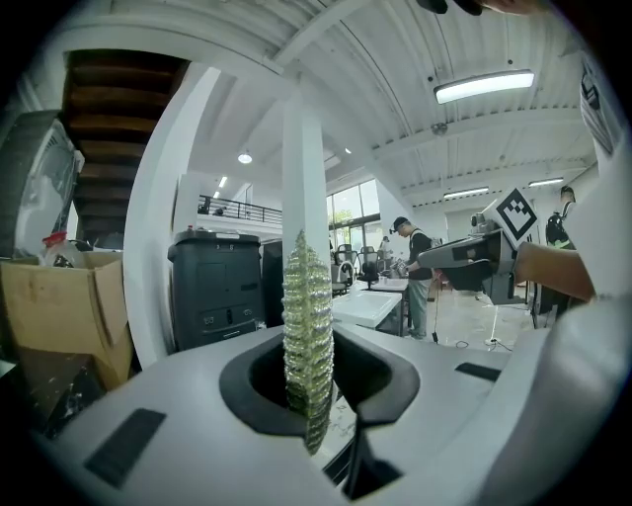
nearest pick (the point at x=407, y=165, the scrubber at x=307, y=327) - the scrubber at x=307, y=327
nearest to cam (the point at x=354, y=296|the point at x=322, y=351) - the point at x=322, y=351
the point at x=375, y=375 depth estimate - 61 mm
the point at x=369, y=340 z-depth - 76 mm
